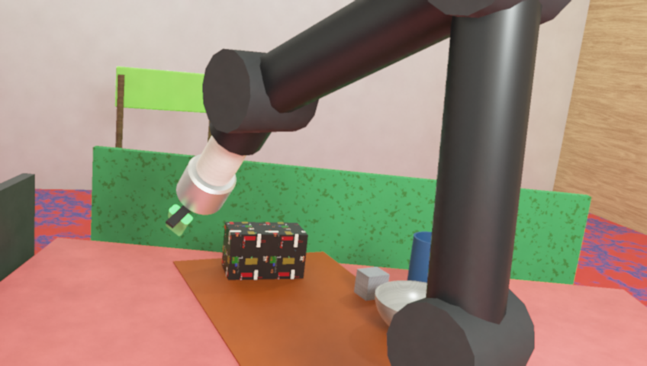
From the viewpoint of this photo, the box at <264, 250> is 95.6 cm away.
Seen from the camera, the block at <369, 281> lies at a depth of 92.5 cm.
The camera sees pixel <418, 359> at a depth of 49.3 cm.
The distance from the camera to pixel <270, 274> exceeds that to pixel <456, 319> by 50.3 cm.
The camera's distance to pixel <327, 303> is greater than its distance to pixel <500, 191> by 44.0 cm.
As far as I can tell, pixel <242, 241> is 94.1 cm from the camera.
